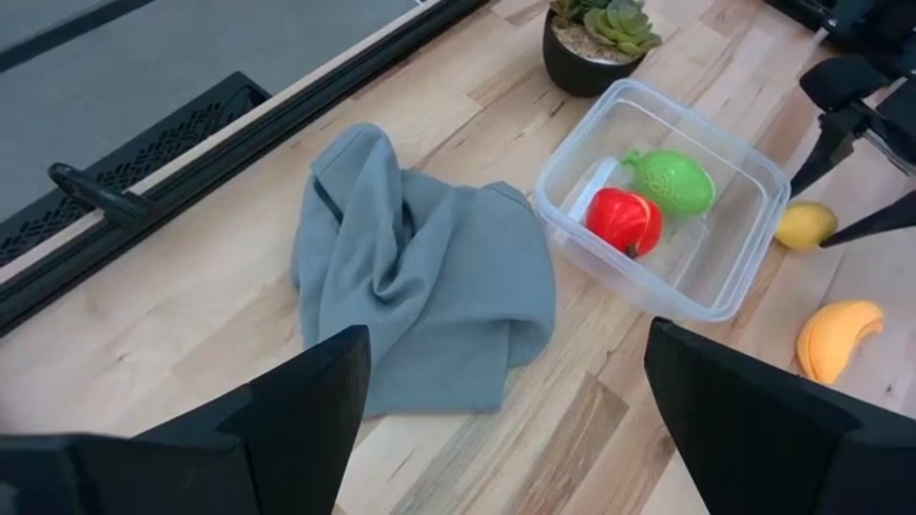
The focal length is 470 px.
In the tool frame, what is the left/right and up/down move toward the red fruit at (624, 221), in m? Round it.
right: 0.11 m / down: 0.04 m
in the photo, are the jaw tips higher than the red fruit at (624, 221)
no
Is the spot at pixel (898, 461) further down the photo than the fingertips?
yes
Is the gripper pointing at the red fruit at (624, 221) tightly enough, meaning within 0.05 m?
no
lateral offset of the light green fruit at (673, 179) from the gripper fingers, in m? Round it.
right: 0.17 m
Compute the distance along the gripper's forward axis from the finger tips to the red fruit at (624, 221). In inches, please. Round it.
10 in
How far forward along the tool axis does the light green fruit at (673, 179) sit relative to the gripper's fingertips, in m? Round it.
0.30 m
